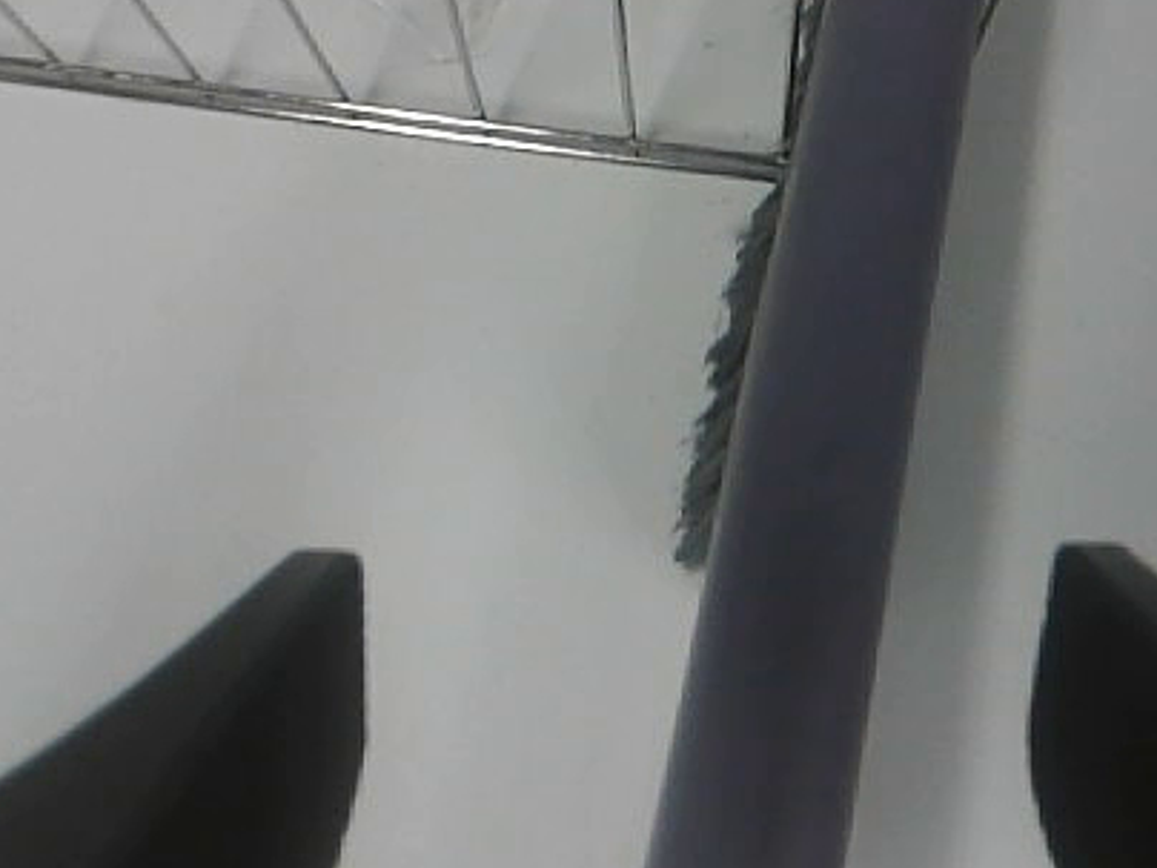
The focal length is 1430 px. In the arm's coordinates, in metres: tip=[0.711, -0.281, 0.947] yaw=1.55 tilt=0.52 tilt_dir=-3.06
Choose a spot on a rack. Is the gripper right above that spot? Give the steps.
Rack: at (27, 55)
Going straight down, the gripper lands at: (720, 573)
Gap right in the picture ≈ -0.189 m
Gap up in the picture ≈ 0.129 m
Picture right, in the arm's axes = (cos(yaw), sin(yaw)) = (cos(1.55), sin(1.55)) = (0.021, 1.000)
Picture up, in the arm's axes = (-sin(yaw), cos(yaw)) = (-1.000, 0.021)
Move = gap right × picture right + gap up × picture up = -0.189 × (0.021, 1.000) + 0.129 × (-1.000, 0.021) = (-0.133, -0.186) m
Goal = tip + move = (0.711, -0.281) + (-0.133, -0.186) = (0.578, -0.467) m
Distance to move = √((-0.133)² + (-0.186)²) = 0.229 m
Lined up (within 0.02 m)? 0.229 ≥ 0.02, so no
